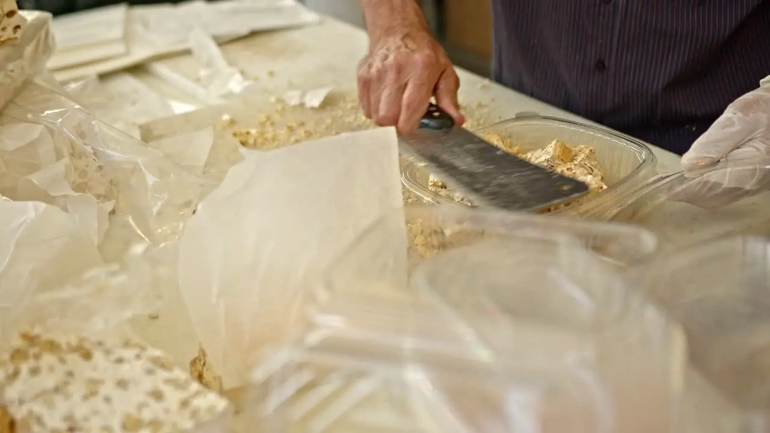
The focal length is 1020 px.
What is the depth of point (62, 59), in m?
1.354
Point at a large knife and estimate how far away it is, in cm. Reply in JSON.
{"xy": [484, 167], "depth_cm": 85.5}
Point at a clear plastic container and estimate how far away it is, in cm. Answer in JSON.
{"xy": [421, 391], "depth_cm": 62.3}
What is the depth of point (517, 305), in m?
0.662
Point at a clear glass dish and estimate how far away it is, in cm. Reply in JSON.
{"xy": [538, 136], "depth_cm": 99.5}
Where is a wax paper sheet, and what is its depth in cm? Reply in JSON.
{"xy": [279, 239], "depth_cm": 74.3}
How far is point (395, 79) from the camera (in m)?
1.025
